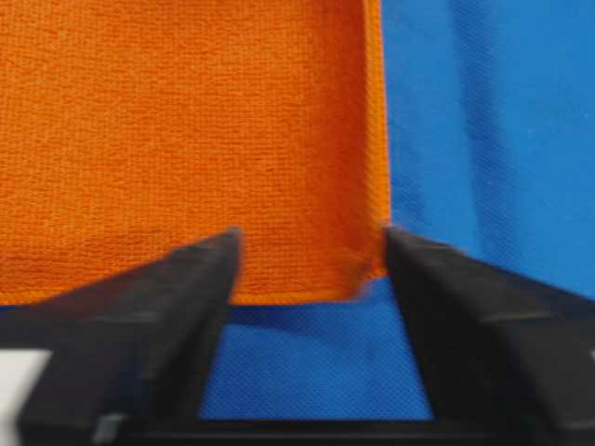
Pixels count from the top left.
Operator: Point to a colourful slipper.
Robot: I can't spot any colourful slipper.
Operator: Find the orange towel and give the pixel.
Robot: (187, 122)
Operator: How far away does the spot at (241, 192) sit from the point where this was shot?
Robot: 19.8 cm, roughly.
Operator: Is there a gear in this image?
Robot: no
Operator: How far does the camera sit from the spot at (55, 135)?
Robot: About 20.0 cm.
